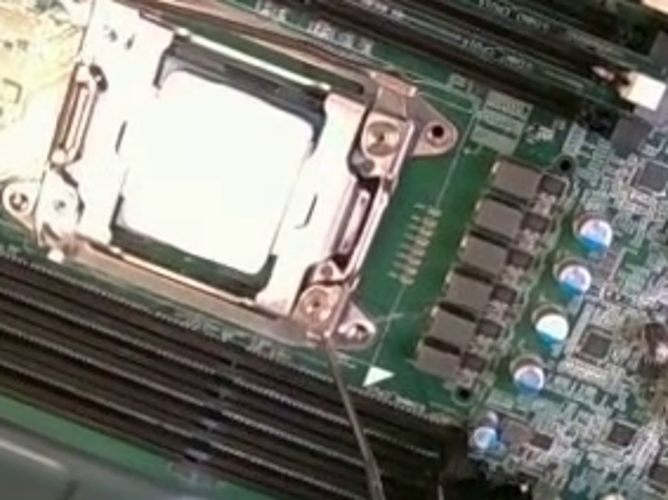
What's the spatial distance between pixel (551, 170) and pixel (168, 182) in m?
0.095m.
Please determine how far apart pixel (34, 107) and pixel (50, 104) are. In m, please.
0.004m.
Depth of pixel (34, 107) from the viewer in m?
0.242m.
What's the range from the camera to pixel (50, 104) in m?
0.241m.
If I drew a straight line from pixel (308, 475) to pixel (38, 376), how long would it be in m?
0.078m.
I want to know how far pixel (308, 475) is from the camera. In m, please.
0.257m.
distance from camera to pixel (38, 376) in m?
0.261m.
